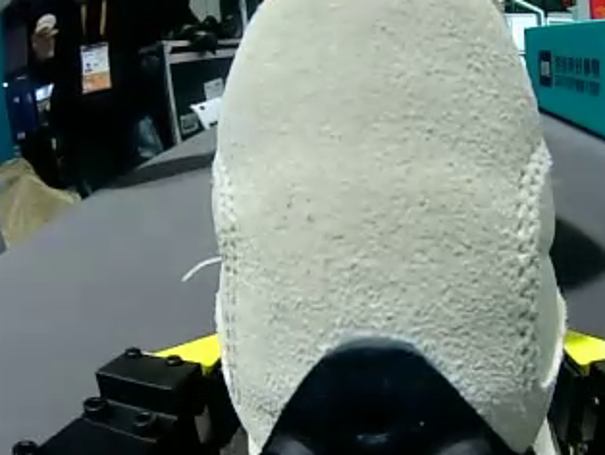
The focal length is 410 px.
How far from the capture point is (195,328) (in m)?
0.189

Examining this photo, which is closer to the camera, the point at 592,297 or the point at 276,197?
the point at 276,197

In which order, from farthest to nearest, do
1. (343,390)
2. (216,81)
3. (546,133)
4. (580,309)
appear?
(216,81), (546,133), (580,309), (343,390)

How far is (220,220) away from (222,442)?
0.188 feet

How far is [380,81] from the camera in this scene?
70 mm

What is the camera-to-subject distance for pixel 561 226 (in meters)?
0.213

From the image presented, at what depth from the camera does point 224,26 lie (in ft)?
7.611

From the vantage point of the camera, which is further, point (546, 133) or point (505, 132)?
point (546, 133)

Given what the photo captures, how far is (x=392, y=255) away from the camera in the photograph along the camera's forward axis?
0.224 feet

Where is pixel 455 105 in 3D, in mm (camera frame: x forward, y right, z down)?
(68, 27, -22)

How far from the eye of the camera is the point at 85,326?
0.656 feet

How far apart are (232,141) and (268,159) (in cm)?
1.0

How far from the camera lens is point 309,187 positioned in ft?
0.239

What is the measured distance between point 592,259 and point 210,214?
0.911 ft

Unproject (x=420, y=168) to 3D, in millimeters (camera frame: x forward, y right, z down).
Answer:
(68, 20, -10)

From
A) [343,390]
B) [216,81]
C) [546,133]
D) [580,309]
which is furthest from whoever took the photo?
[216,81]

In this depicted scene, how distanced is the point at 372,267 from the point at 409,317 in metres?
0.011

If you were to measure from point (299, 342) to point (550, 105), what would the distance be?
60.4 cm

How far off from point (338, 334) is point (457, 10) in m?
0.066

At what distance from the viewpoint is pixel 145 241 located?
0.302m

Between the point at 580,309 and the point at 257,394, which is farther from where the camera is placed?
the point at 580,309

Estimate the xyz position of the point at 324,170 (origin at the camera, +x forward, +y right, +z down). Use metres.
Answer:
(0.072, 0.004, -0.010)

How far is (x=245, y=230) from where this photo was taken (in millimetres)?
78
